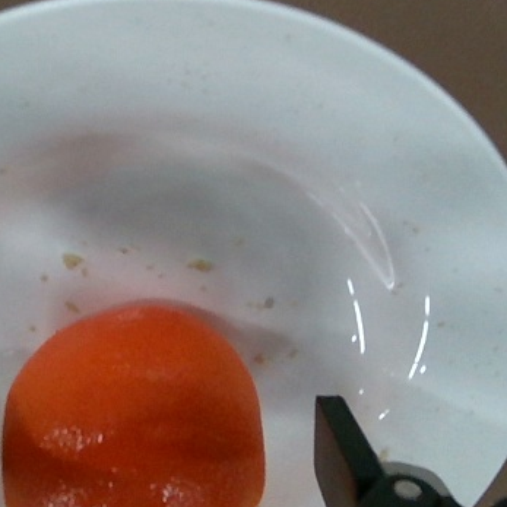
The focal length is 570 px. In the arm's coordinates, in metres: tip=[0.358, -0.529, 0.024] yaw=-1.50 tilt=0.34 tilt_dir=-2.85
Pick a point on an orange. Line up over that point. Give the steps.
Orange: at (133, 420)
Where the gripper would land: (150, 408)
Gap right in the picture ≈ -0.003 m
Gap up in the picture ≈ 0.022 m (as if seen from straight overhead; perspective puts the point's pixel below the landing spot)
Picture right, in the arm's axes = (cos(yaw), sin(yaw)) = (cos(-1.50), sin(-1.50)) = (0.071, -0.997)
Picture up, in the arm's axes = (-sin(yaw), cos(yaw)) = (0.997, 0.071)
Move = gap right * picture right + gap up * picture up = -0.003 * (0.071, -0.997) + 0.022 * (0.997, 0.071) = (0.022, 0.005) m
Goal = tip + move = (0.358, -0.529) + (0.022, 0.005) = (0.380, -0.524) m
Length of the move = sqrt(0.022^2 + 0.005^2) = 0.023 m
Lined up already (within 0.02 m)? 0.023 >= 0.02, so no
